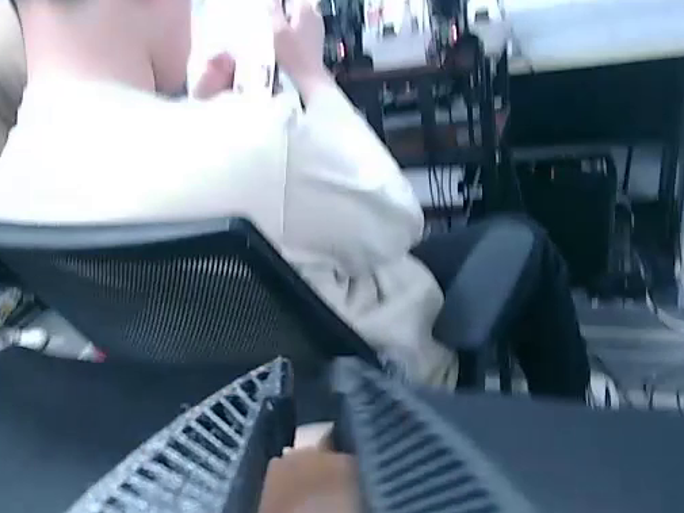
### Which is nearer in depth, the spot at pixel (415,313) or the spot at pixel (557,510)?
spot at pixel (557,510)

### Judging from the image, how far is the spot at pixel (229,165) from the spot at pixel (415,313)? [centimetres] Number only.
27.2

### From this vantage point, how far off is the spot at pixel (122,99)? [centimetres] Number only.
53.3

